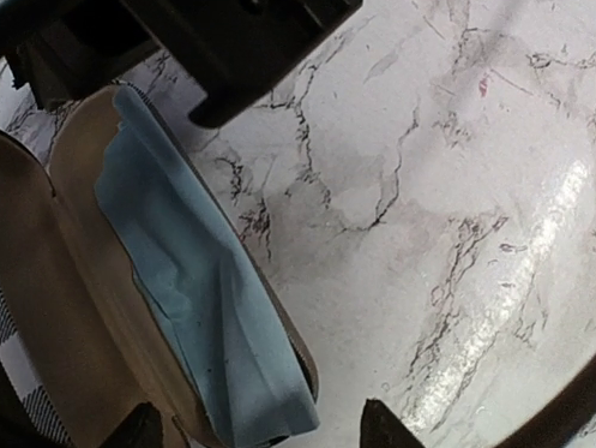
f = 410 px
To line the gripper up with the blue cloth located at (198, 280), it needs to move 2.3 centimeters to the left.
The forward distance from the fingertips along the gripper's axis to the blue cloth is 6.6 centimeters.
